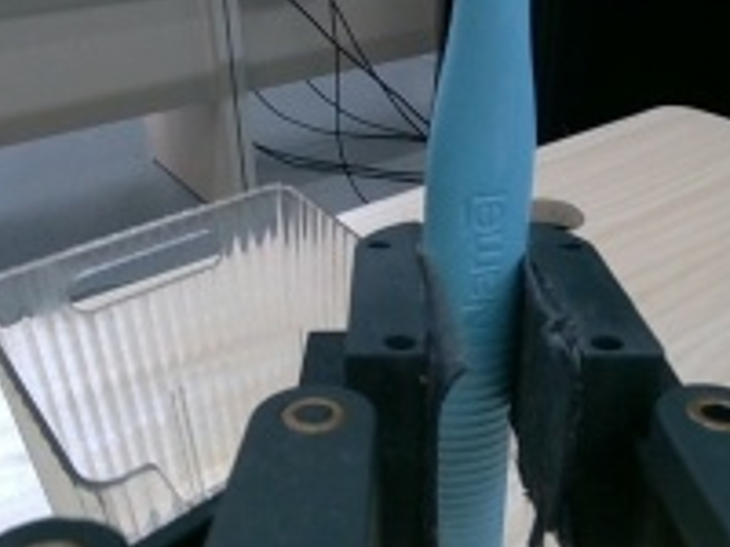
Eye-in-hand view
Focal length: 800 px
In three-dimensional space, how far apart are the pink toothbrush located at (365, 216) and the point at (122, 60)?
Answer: Pink toothbrush not visible.
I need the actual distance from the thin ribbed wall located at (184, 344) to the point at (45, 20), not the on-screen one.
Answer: Around 4.5 feet.
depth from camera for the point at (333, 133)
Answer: Around 6.4 feet.
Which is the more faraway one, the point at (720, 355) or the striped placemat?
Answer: No striped placemat in view.
